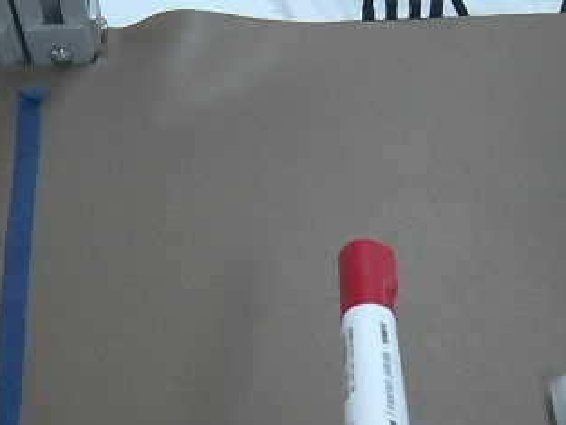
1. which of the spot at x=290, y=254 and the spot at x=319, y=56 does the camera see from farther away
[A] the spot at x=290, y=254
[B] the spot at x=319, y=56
[B] the spot at x=319, y=56
